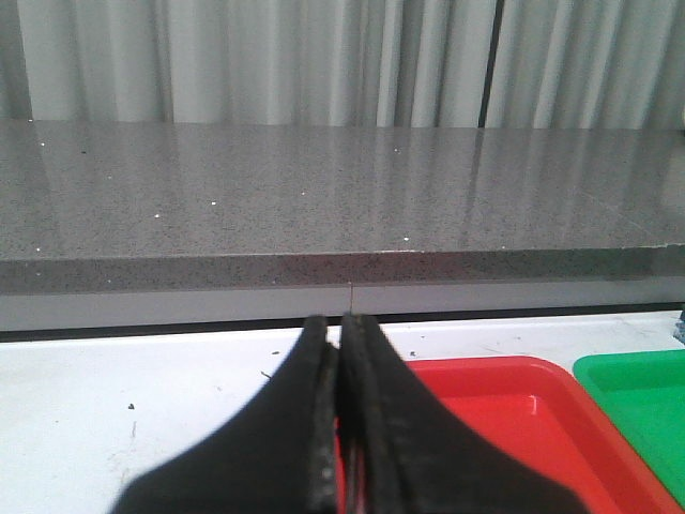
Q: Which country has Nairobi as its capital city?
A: Kenya
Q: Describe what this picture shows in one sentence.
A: A dark gripper reaches in from the bottom edge over a white surface with a red tray and part of a green one, with a speckled grey slab and pale vertical panels behind.
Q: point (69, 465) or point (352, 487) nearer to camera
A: point (352, 487)
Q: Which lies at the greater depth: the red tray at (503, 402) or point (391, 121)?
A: point (391, 121)
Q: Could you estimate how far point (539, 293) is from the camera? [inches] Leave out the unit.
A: 25.2
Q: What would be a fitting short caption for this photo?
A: Gripper above a red tray
